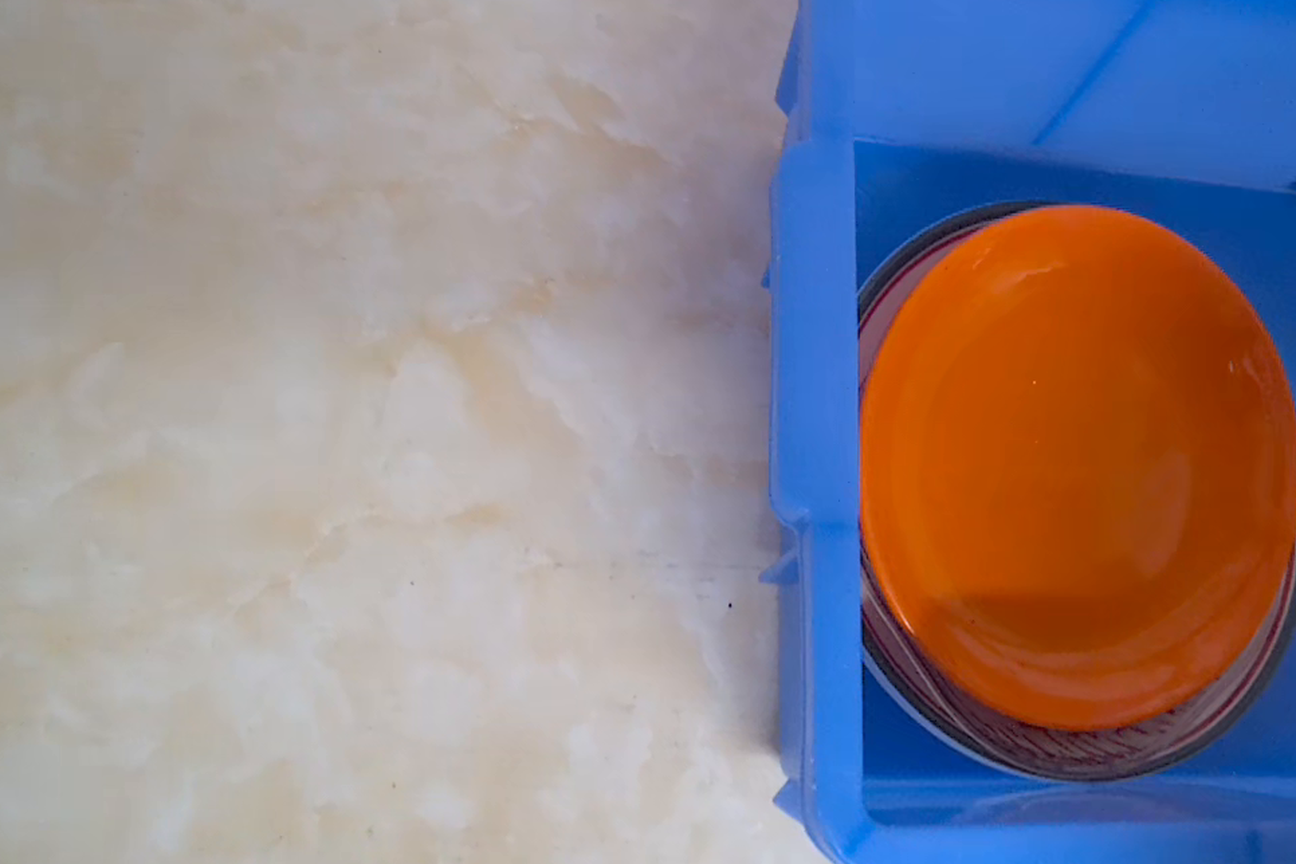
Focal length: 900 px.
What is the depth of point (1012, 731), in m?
0.280
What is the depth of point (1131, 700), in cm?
28.4
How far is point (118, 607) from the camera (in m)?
0.271
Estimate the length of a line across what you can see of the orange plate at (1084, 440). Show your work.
True size ≈ 15.5 cm
Edges: (1082, 207), (1082, 730)
Size in pixels = 730 - 207 = 523 px
